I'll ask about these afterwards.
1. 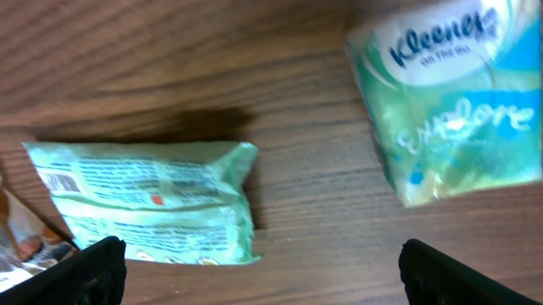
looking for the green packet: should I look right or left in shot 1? left
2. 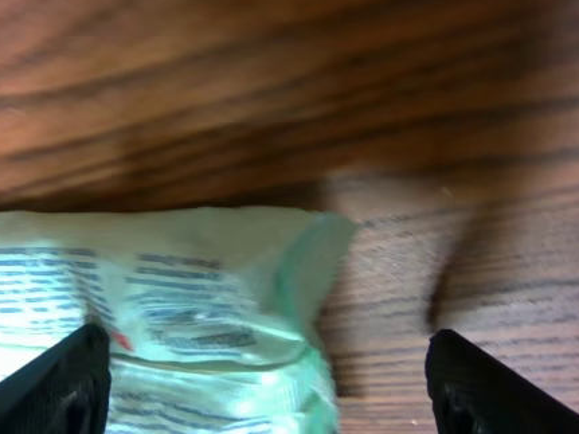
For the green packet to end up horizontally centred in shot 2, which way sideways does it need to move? right
